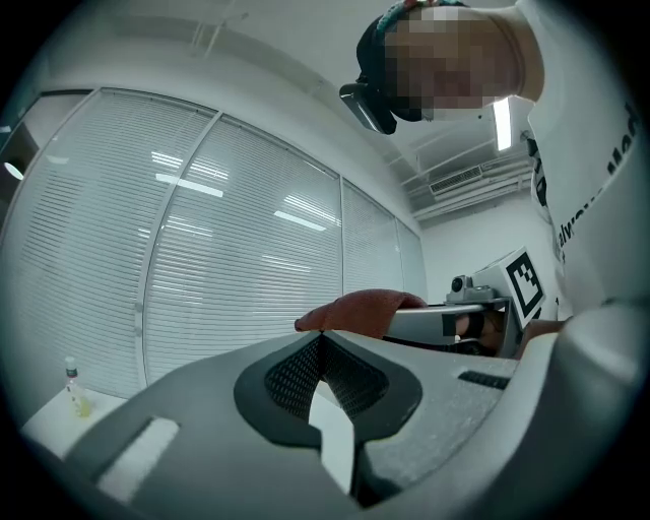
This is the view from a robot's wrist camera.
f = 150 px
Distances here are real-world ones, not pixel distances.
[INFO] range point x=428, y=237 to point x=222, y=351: 3390 millimeters
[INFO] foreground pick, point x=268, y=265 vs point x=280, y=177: point x=268, y=265
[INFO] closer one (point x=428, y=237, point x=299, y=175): point x=299, y=175
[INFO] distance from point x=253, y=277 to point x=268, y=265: 101 millimeters
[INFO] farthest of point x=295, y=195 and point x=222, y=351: point x=295, y=195
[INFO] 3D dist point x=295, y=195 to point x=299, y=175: 199 millimeters
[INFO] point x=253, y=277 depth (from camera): 699 millimeters
